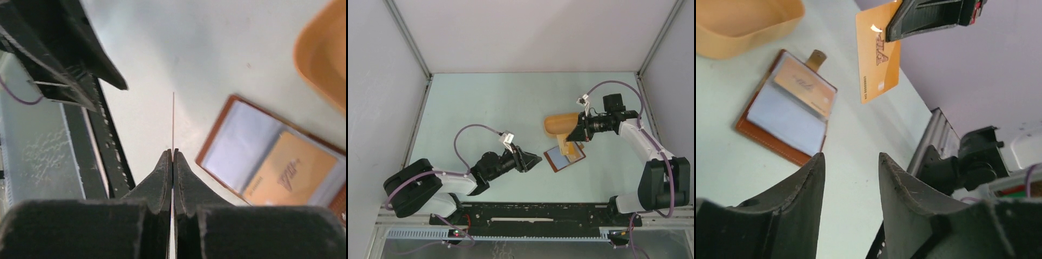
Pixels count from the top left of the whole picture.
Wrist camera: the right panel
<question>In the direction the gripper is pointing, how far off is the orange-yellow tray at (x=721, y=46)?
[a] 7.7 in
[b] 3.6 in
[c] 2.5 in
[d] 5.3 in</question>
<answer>[d] 5.3 in</answer>
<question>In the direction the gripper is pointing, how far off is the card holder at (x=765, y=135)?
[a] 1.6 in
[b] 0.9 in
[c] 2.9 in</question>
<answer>[c] 2.9 in</answer>
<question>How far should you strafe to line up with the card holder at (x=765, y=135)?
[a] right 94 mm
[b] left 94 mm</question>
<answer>[b] left 94 mm</answer>
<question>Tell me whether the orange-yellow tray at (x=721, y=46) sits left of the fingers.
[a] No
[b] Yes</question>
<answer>[b] Yes</answer>
